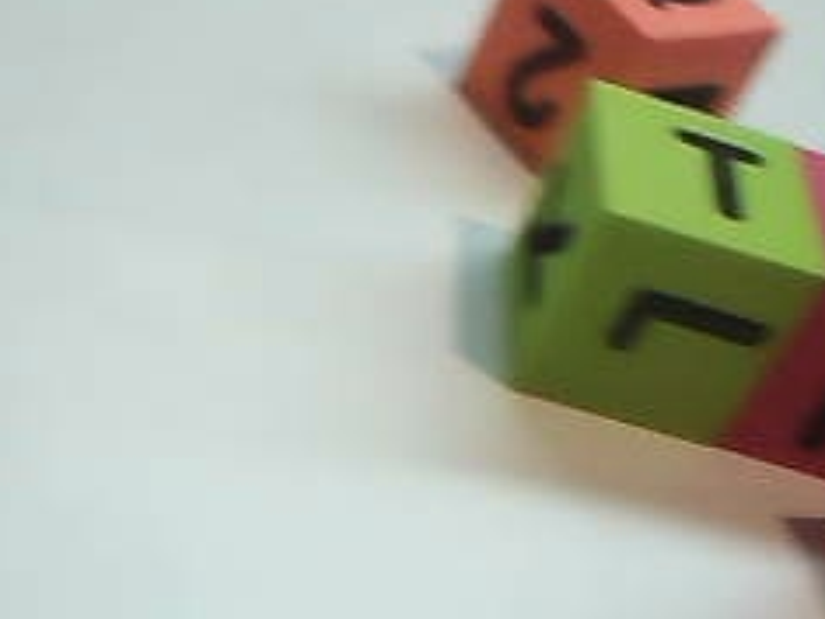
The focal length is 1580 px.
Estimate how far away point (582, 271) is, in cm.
31.6
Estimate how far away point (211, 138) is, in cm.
36.9
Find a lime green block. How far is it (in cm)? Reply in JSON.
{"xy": [672, 264], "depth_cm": 31.4}
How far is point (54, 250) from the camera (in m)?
0.320
